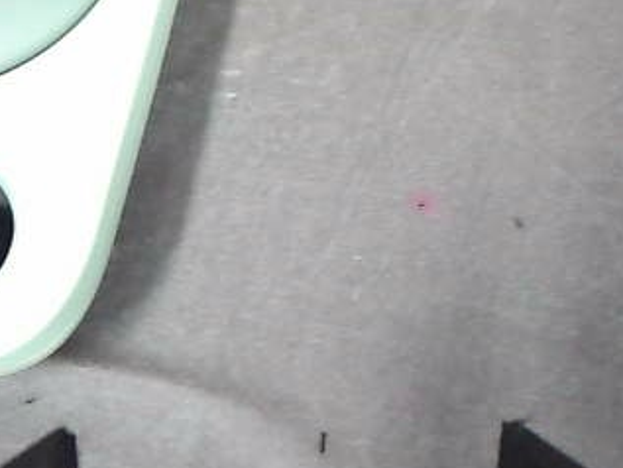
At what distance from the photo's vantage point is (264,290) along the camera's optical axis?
1.088 feet

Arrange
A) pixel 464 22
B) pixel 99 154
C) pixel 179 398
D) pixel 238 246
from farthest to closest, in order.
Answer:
pixel 464 22 → pixel 238 246 → pixel 179 398 → pixel 99 154

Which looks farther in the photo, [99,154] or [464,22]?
[464,22]

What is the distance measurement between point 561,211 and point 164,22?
0.547 feet

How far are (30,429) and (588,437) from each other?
195 mm

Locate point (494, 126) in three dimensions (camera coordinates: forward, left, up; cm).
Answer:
(36.0, -7.3, 4.3)

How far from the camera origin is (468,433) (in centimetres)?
31.0

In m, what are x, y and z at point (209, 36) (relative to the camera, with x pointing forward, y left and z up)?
(0.378, 0.044, 0.084)

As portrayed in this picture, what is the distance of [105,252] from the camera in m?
0.292

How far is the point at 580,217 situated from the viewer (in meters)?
0.344

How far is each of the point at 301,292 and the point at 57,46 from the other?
0.407 feet

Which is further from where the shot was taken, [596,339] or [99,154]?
[596,339]

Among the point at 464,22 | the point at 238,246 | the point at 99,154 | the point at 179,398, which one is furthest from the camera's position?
the point at 464,22

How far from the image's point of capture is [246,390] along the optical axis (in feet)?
1.037

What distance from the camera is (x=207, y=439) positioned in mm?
309

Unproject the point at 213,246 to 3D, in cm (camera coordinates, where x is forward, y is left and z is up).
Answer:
(33.9, 3.8, -0.5)

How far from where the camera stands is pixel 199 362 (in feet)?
1.050

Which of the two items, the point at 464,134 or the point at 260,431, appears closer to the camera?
the point at 260,431

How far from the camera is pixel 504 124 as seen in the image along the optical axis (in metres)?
0.360

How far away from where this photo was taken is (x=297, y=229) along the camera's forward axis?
34.2 centimetres

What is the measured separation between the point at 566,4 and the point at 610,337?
14.8 cm

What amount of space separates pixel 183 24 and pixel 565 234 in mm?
181
